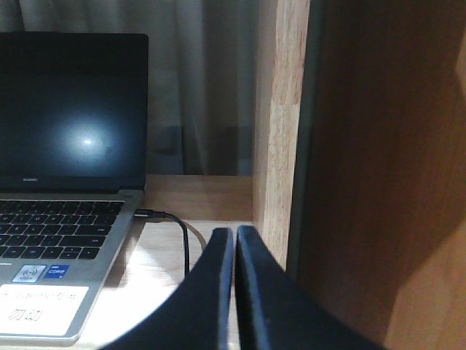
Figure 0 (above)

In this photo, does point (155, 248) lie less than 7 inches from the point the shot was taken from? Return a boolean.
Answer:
false
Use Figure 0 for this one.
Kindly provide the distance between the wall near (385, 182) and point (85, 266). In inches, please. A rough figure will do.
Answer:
13 inches
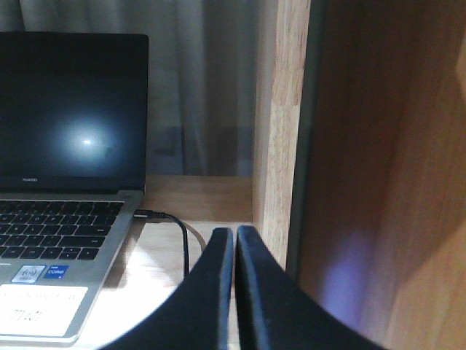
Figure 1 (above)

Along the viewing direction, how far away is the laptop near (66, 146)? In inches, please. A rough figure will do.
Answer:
20 inches
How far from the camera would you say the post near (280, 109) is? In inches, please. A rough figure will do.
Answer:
9 inches
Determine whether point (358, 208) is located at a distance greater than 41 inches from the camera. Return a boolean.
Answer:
false
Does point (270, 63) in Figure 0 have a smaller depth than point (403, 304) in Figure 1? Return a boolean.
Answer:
true
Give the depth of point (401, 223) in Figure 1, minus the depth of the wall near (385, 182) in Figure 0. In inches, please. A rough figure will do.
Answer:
-2 inches
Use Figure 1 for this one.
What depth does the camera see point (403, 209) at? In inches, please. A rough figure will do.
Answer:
14 inches
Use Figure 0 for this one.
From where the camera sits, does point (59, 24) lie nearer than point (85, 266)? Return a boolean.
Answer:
false
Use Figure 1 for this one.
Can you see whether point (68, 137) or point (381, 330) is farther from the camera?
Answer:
point (68, 137)
